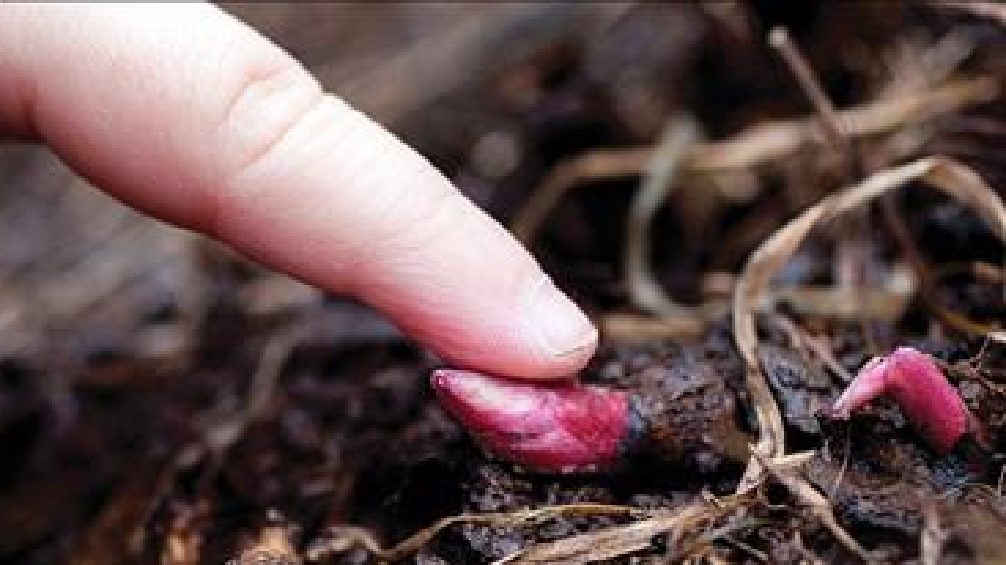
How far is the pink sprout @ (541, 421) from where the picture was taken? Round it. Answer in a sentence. The pink sprout @ (541, 421) sits about 22 centimeters away.
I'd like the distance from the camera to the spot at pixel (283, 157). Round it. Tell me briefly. About 23 centimeters from the camera.
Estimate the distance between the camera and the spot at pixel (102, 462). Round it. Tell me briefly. Around 29 centimeters.
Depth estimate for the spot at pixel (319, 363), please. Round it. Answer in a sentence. It's about 29 centimeters away.
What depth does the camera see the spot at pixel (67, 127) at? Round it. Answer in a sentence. The camera is 24 centimeters from the spot at pixel (67, 127).
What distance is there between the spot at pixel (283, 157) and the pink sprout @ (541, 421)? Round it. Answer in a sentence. It's about 4 centimeters.
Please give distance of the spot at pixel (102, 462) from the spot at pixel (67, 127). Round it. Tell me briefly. Around 6 centimeters, point to point.
